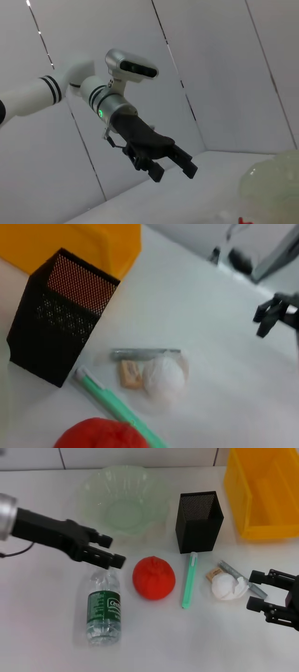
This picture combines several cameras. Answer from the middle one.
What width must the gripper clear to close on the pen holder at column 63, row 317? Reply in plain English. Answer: Best guess: 2.7 inches.
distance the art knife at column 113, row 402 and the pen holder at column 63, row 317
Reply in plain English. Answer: roughly 4.6 inches
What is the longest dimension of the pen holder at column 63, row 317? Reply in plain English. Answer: Somewhere around 4.9 inches.
